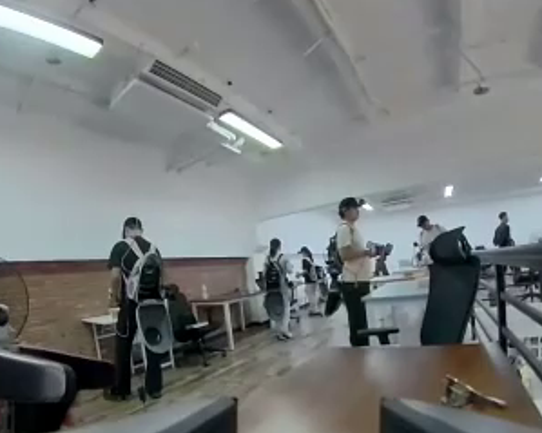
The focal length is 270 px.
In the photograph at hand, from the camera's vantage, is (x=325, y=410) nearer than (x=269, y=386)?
Yes

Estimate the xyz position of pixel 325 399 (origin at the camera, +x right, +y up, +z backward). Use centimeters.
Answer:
(11.2, -39.7, -50.0)

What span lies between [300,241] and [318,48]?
3.478 m

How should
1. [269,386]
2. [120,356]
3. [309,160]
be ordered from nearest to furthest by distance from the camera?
[269,386] → [120,356] → [309,160]

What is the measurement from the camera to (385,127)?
4003mm

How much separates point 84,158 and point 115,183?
48.5 cm

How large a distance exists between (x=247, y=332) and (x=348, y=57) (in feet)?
13.959

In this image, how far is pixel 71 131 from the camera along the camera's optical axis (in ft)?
9.619

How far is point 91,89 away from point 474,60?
464.2cm

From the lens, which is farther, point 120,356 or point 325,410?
point 120,356

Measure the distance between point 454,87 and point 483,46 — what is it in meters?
0.752

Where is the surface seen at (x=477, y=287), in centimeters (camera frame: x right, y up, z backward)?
(80.0, -25.3, -85.3)

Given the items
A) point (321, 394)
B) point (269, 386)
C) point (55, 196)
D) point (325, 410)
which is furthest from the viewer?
point (55, 196)

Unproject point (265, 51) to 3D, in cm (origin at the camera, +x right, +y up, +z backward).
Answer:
(-9.2, 182.1, -286.7)

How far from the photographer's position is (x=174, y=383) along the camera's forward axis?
2415 millimetres

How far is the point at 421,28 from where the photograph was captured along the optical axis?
2.551m

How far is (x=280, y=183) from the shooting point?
501.7cm

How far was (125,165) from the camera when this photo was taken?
347.2 centimetres

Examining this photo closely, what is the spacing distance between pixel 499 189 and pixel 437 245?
4742 millimetres

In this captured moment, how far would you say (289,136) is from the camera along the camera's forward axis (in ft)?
14.451

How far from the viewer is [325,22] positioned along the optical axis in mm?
2346

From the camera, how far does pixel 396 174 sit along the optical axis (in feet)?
12.704
